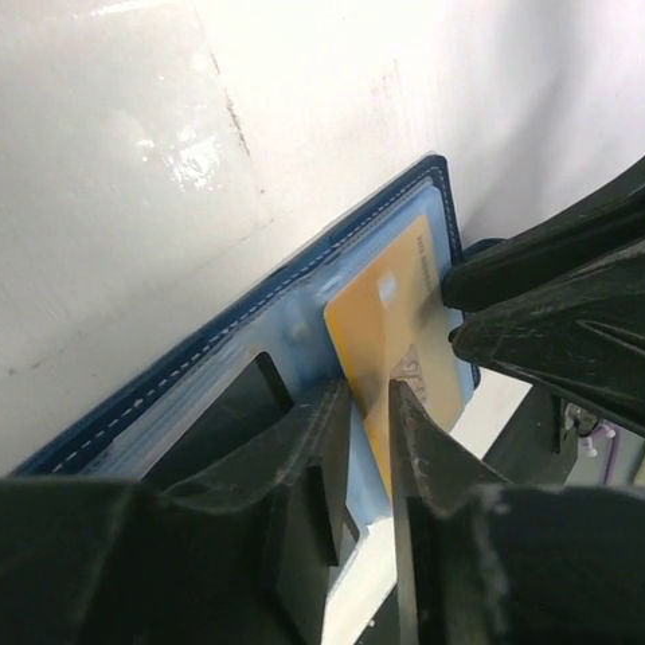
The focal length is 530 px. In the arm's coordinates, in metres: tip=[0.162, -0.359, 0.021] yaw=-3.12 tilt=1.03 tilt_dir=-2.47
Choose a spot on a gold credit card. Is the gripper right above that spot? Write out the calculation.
Gold credit card: at (386, 321)
Where the gripper would land: (356, 380)
Gap right in the image ≈ 0.015 m
Gap up in the image ≈ 0.014 m
Image right, in the arm's axes = (cos(yaw), sin(yaw)) = (cos(-3.12), sin(-3.12)) = (-1.000, -0.022)
Image up, in the arm's axes = (-sin(yaw), cos(yaw)) = (0.022, -1.000)
Move = gap right × image right + gap up × image up = 0.015 × (-1.000, -0.022) + 0.014 × (0.022, -1.000) = (-0.015, -0.014) m
Target = tip + move = (0.162, -0.359) + (-0.015, -0.014) = (0.147, -0.373) m
Length of the move = √((-0.015)² + (-0.014)²) = 0.021 m
Lined up (within 0.02 m)? 0.021 ≥ 0.02, so no
